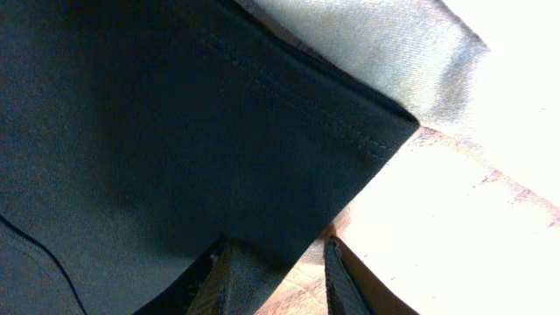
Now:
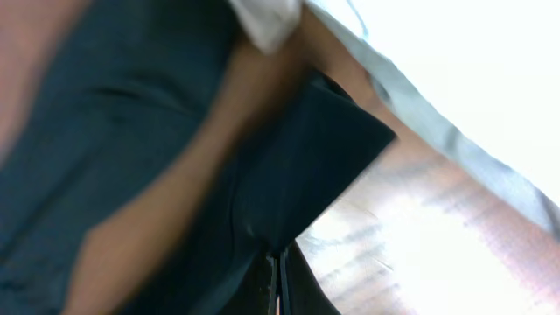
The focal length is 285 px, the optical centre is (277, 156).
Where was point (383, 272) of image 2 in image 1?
out of view
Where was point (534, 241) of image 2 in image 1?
out of view
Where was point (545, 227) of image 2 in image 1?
out of view
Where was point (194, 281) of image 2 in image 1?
out of view
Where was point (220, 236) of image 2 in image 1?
out of view
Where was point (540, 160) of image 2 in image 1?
out of view
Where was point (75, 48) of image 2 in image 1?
out of view
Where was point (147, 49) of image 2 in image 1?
out of view
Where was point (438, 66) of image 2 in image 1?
out of view
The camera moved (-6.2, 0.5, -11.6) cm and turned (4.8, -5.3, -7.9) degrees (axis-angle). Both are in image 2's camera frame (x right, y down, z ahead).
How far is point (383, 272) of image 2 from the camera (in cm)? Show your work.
Match in image 1: out of view, so can't triangulate
Estimated depth ≈ 22.0 cm
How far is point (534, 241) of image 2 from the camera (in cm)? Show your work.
Match in image 1: out of view, so can't triangulate
Estimated depth ≈ 19.4 cm
